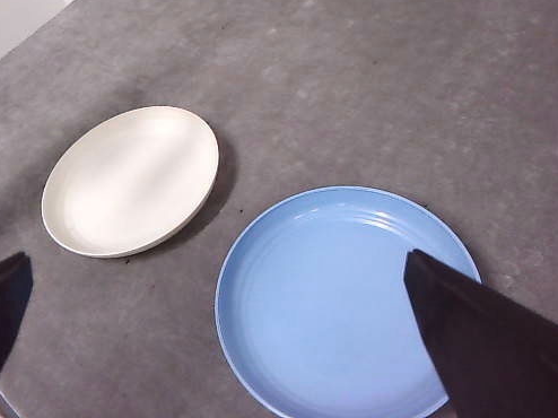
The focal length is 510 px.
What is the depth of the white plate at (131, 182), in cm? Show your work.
Actual size ≈ 20.0 cm
Opposite edges: (51, 236), (212, 129)
Size in the image = √((212 - 51)² + (236 - 129)²) = 193 px
Depth = focal length · actual size / size in the image = 510 · 20.0 / 193 = 52.8 cm
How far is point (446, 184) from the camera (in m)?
0.46
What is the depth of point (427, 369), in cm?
35.2
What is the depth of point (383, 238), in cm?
42.8
